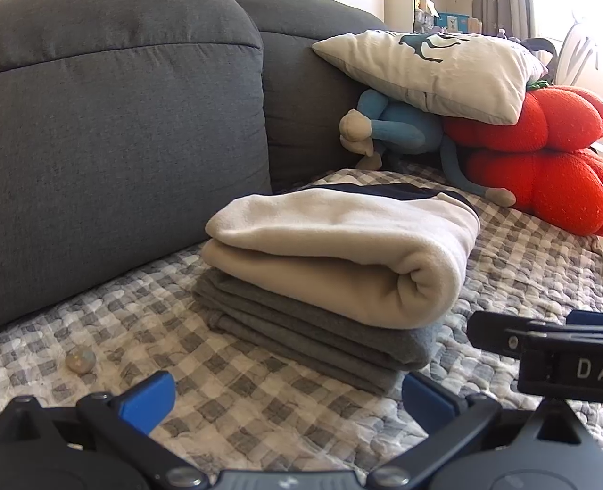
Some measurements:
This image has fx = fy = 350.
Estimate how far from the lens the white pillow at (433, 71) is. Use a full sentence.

From the lens, the white pillow at (433, 71) is about 0.484 m away.

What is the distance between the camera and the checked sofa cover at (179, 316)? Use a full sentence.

The checked sofa cover at (179, 316) has a depth from the camera of 0.299 m.

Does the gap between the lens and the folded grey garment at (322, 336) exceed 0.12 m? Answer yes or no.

Yes

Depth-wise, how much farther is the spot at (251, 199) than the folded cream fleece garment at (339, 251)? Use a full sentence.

The distance from the camera to the spot at (251, 199) exceeds that to the folded cream fleece garment at (339, 251) by 0.065 m.

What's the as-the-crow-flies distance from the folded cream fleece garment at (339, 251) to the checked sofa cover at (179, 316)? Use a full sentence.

The folded cream fleece garment at (339, 251) and the checked sofa cover at (179, 316) sit about 0.168 m from each other.

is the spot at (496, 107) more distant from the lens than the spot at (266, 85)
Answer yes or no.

No

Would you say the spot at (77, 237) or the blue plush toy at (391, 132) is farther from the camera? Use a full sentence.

Between the spot at (77, 237) and the blue plush toy at (391, 132), the object deeper in the scene is the blue plush toy at (391, 132).

